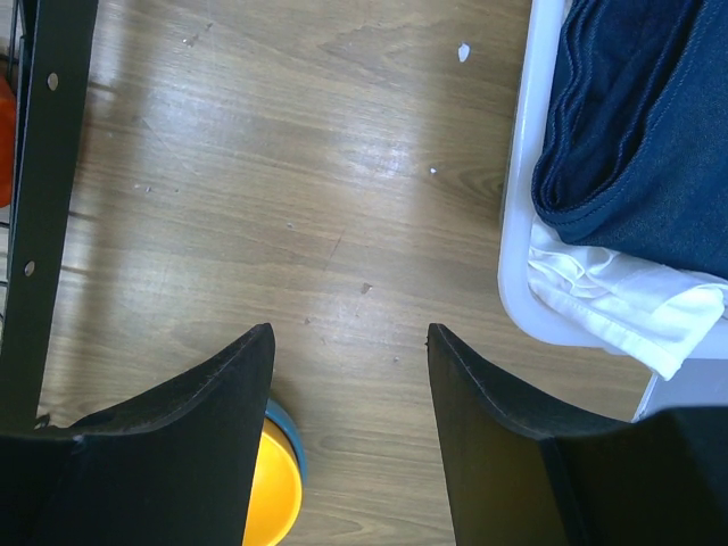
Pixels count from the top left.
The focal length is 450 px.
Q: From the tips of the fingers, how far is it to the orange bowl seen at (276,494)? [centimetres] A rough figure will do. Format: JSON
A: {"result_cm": 20}
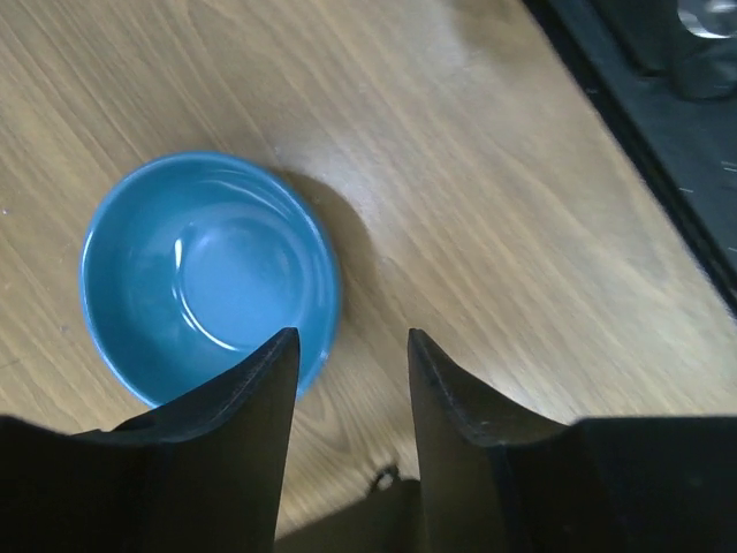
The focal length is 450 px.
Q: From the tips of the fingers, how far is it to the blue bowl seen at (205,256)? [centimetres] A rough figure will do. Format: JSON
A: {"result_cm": 11}
